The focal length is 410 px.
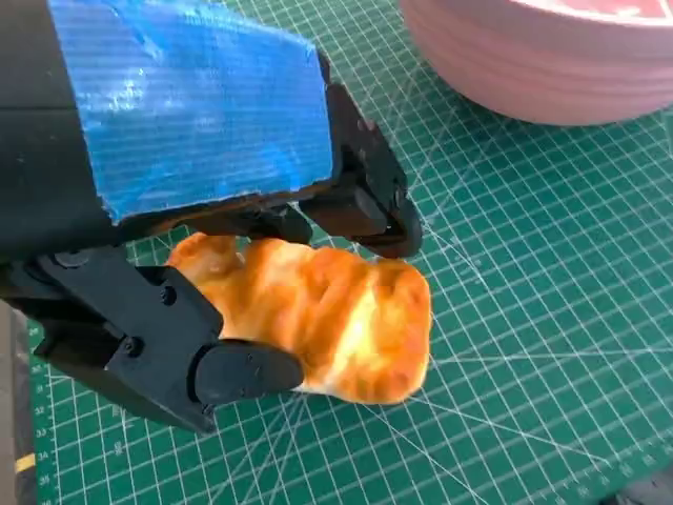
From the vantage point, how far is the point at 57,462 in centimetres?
17.3

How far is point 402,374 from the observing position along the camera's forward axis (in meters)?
0.13

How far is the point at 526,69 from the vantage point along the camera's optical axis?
160 mm

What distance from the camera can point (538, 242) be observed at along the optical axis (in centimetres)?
20.0

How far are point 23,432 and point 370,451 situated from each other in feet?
0.50

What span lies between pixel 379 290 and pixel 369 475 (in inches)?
3.08

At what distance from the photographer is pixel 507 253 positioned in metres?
0.20

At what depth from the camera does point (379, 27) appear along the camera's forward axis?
0.27m

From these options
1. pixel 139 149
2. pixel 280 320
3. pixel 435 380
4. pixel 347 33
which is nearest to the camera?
pixel 139 149

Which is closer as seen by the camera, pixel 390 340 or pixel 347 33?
pixel 390 340

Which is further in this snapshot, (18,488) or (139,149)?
(18,488)

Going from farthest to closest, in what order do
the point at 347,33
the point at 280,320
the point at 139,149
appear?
the point at 347,33 → the point at 280,320 → the point at 139,149

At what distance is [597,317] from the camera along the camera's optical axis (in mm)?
183

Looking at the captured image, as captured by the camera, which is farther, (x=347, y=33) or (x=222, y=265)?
(x=347, y=33)

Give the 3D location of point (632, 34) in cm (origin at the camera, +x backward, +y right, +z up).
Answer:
(-13.0, 9.4, 7.0)

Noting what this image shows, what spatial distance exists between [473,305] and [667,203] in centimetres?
11.5

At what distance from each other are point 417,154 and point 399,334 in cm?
12.3

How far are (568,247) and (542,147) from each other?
6.0 centimetres

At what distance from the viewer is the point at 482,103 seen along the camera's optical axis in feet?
0.66

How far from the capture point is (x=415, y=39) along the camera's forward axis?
0.670ft

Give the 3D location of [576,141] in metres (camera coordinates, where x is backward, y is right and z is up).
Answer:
(-0.224, 0.132, 0.062)

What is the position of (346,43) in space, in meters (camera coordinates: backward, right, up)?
(-0.268, 0.007, 0.138)

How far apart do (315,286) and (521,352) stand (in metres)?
0.10
